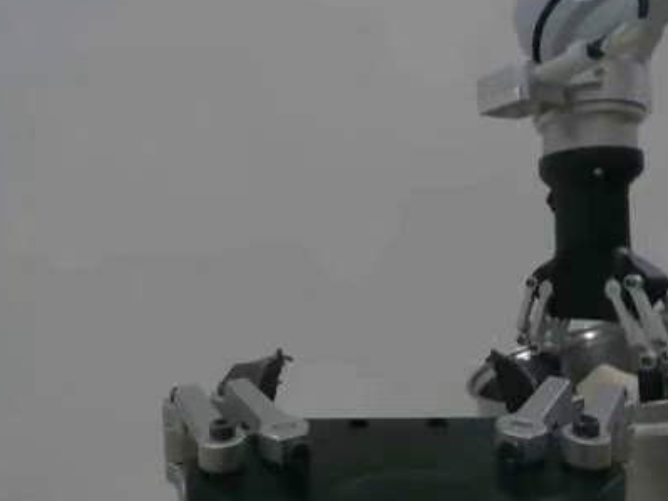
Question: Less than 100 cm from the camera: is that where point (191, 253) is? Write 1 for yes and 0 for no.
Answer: 1

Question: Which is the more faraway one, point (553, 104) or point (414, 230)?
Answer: Point (414, 230)

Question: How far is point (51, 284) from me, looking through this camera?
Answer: 64.9 cm

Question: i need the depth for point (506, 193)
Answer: 69.4 cm

